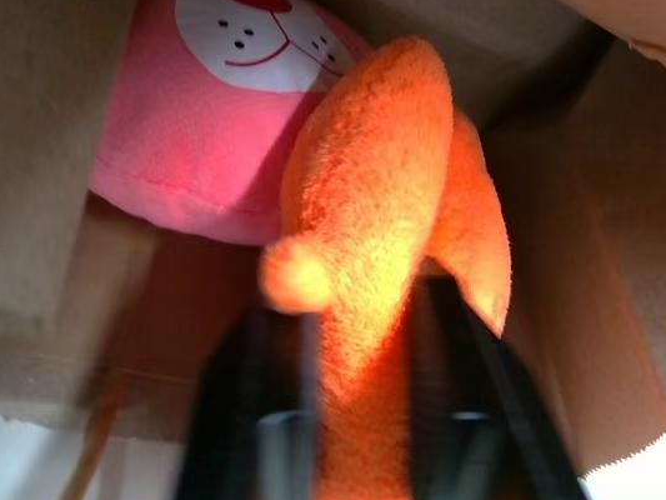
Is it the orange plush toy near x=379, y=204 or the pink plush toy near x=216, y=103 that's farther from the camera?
pink plush toy
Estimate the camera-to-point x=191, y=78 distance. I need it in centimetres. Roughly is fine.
11
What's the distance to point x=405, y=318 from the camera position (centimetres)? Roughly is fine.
8
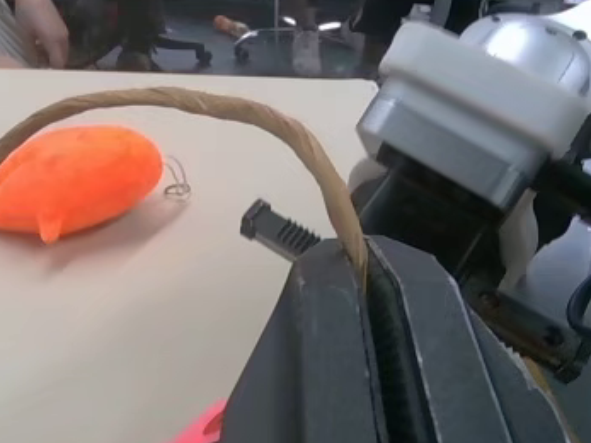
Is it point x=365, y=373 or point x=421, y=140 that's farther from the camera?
point x=421, y=140
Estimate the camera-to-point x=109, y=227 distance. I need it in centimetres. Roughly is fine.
41
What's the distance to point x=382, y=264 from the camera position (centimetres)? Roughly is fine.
8
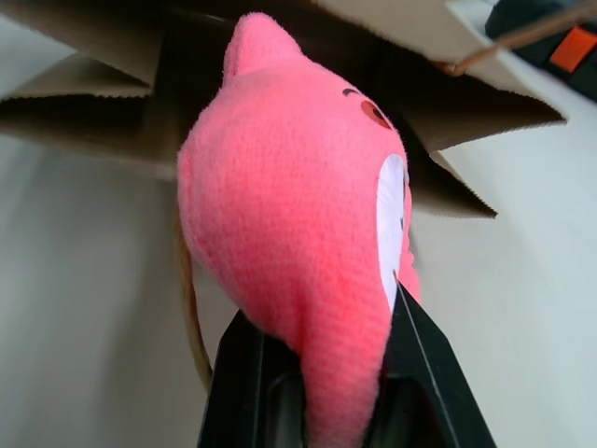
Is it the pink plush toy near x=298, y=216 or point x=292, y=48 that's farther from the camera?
point x=292, y=48
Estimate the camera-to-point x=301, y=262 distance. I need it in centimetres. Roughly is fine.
5
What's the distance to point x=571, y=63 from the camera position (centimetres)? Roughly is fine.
43
